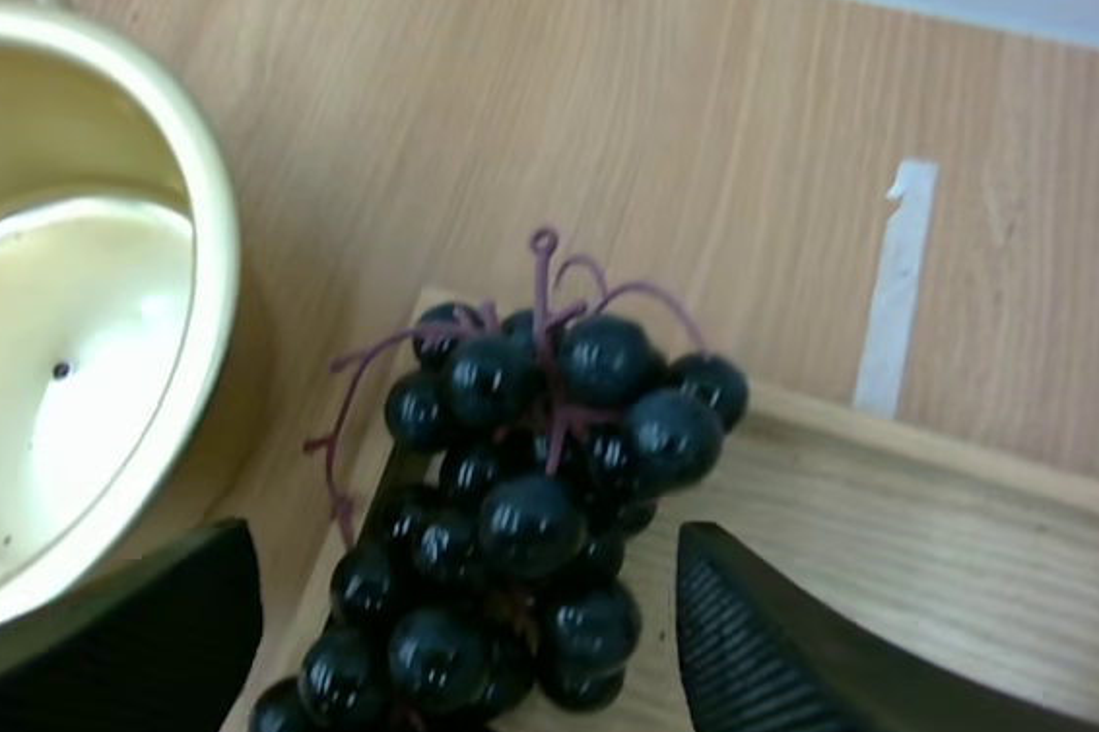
Q1. How much is the width of one of the grapes, in centimetres? Digits only.
A1. 2.1

Q2. the depth at the grapes, in centimetres? Digits only.
A2. 14.4

